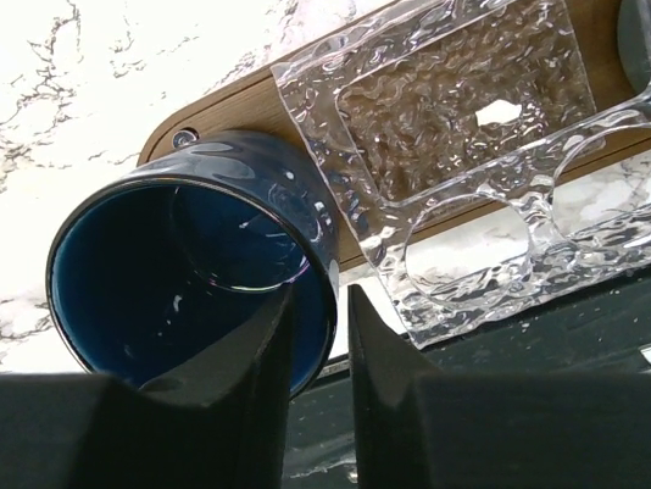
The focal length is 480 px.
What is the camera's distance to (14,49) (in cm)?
22.7

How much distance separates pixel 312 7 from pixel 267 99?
0.049 meters

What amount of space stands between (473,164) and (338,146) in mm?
102

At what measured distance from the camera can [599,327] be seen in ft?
0.897

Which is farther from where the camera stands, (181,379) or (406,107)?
(406,107)

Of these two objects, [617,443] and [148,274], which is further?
[148,274]

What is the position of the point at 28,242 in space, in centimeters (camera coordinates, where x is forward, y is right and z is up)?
(27.1, -16.6, 0.1)

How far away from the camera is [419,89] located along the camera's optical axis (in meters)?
0.195

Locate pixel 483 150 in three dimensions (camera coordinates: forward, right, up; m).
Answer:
(0.205, 0.069, 0.041)

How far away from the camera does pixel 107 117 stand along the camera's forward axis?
0.238 metres

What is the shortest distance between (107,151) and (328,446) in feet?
0.749

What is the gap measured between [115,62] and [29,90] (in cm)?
4.7

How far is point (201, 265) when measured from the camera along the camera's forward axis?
0.226m

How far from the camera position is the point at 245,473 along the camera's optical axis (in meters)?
0.079

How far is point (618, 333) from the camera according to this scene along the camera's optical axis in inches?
10.78

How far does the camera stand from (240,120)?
8.17 inches

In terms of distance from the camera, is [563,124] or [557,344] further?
[557,344]
